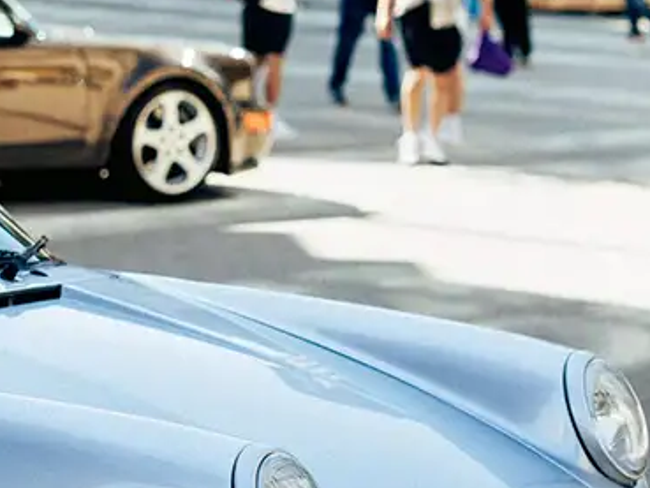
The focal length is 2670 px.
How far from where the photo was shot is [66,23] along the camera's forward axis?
90.7ft

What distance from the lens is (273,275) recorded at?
415 inches

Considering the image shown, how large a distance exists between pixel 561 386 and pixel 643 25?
24.8 meters

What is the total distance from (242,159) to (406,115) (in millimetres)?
2077

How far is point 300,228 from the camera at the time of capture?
12.1 metres

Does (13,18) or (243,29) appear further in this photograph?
(243,29)

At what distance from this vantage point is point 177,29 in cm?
2732

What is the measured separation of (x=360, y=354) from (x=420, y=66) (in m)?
10.1

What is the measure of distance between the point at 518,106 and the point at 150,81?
20.7 feet

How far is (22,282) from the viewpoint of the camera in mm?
4909

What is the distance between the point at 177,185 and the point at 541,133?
14.3 ft

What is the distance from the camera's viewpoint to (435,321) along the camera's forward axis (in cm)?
544

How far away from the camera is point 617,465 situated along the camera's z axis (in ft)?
15.6

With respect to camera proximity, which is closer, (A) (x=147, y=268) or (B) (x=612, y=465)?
(B) (x=612, y=465)

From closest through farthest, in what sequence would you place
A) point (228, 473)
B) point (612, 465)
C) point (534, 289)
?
1. point (228, 473)
2. point (612, 465)
3. point (534, 289)

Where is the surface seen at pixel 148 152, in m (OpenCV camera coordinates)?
(-0.86, -0.45, 13.00)

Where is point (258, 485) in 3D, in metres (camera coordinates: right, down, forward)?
(-0.10, 0.35, 3.86)

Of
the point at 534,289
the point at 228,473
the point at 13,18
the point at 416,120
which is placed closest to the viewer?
the point at 228,473

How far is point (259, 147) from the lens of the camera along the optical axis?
43.6 feet

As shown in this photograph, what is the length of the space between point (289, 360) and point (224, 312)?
16.9 inches

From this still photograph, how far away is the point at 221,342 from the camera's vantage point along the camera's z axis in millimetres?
4776

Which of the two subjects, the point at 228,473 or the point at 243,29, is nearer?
the point at 228,473

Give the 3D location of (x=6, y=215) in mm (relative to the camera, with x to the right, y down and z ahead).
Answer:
(-649, -58, 5410)
